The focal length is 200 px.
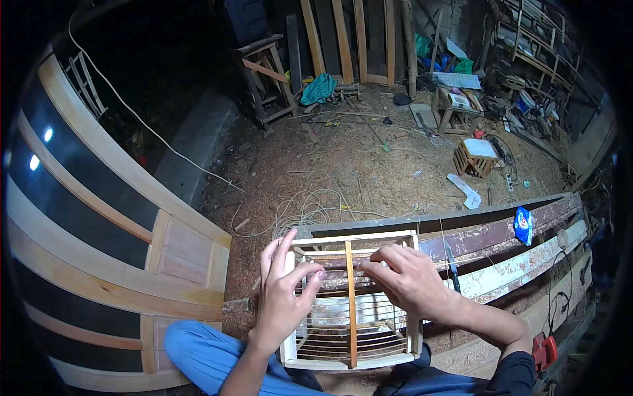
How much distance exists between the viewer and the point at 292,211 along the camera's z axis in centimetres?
141.6

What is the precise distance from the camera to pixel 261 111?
1.881m

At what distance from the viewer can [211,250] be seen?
114.5cm

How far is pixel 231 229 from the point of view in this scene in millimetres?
1434

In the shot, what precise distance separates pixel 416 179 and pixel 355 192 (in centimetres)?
49.2

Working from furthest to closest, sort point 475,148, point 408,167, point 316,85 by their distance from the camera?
point 316,85 → point 408,167 → point 475,148

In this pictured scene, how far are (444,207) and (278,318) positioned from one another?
4.581 feet

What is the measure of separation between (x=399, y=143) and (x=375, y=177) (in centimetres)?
43.9

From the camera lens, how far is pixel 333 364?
237 mm

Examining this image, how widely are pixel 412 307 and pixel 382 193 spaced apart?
1.222m

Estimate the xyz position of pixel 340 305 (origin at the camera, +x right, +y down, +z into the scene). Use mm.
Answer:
(74, 329, 579)

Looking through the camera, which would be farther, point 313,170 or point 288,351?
point 313,170

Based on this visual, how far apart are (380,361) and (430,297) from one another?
0.429 feet

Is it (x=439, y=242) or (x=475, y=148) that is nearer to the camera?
(x=439, y=242)

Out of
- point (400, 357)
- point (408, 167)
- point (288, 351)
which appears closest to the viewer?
point (400, 357)

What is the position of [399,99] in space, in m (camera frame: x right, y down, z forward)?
(0.888, -1.096, 1.862)

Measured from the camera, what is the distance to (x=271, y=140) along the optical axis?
1899 mm

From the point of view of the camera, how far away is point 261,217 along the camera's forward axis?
1445 mm

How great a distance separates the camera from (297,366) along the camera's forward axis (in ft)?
0.783

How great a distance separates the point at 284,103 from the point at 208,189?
1.225 meters

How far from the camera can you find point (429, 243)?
62.1 centimetres

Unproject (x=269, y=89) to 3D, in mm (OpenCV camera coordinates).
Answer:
(-574, -1343, 2131)

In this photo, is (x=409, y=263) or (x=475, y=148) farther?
(x=475, y=148)
